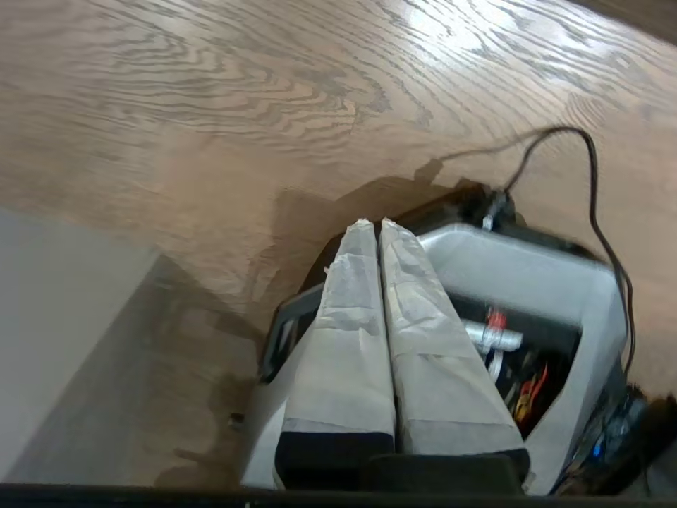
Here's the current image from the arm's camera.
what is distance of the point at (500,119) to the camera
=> approx. 30.7 inches
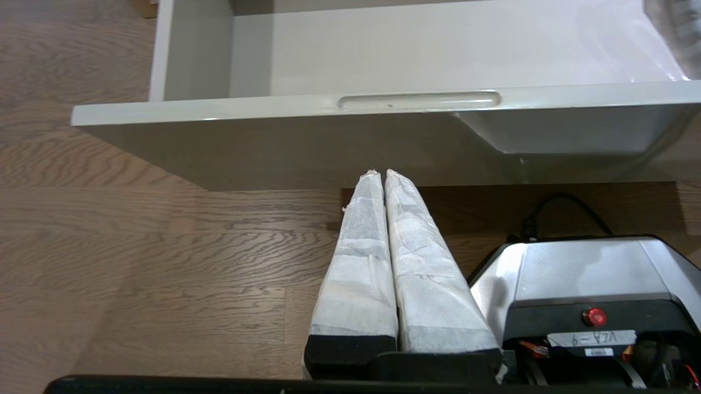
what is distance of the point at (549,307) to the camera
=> approx. 22.2 inches
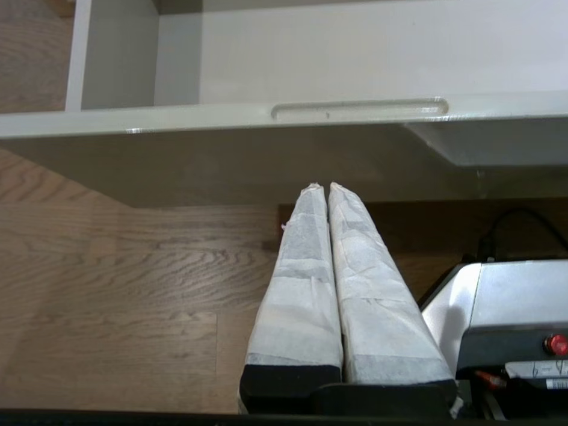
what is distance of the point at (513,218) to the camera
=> approx. 32.4 inches
